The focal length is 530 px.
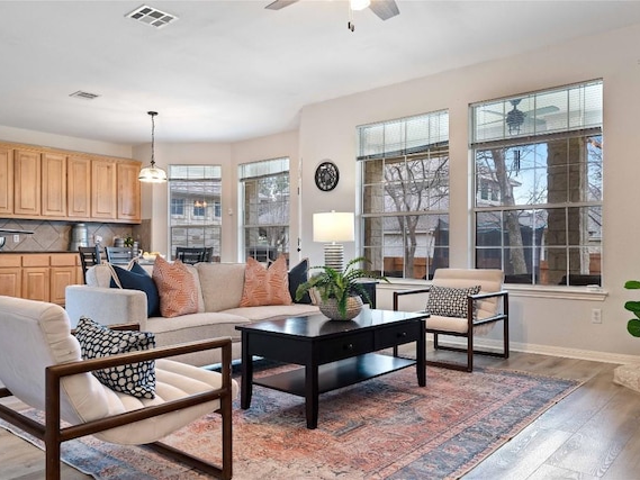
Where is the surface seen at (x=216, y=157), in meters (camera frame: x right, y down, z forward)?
(-1.75, -1.39, 9.06)

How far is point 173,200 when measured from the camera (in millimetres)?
9042

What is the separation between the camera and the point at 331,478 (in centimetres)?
228

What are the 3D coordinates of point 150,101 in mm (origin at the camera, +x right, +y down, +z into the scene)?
(-2077, -1692, 6533)

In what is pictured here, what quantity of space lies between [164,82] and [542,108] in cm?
389

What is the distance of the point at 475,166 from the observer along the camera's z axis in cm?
547

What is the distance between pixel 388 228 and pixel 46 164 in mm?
5235

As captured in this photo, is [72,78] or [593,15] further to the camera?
[72,78]

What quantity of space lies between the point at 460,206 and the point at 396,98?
4.79 feet

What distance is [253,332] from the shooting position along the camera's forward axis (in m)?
3.24

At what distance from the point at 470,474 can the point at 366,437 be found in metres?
0.60

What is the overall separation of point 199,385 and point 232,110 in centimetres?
533

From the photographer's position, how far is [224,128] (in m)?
7.99

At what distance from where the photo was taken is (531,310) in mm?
4986

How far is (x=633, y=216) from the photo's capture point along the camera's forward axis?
4.43m

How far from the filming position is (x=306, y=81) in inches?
230

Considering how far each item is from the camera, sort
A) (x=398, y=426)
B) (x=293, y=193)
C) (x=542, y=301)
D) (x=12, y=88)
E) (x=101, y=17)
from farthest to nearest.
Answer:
(x=293, y=193)
(x=12, y=88)
(x=542, y=301)
(x=101, y=17)
(x=398, y=426)

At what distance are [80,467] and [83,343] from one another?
72 cm

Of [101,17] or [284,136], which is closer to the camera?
[101,17]

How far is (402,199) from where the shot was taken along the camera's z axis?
6.04 metres

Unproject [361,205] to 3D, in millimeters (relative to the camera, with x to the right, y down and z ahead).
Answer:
(498, -417, 6386)

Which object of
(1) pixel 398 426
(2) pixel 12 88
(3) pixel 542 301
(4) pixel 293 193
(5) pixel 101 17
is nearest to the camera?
(1) pixel 398 426

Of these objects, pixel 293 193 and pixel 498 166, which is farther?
pixel 293 193
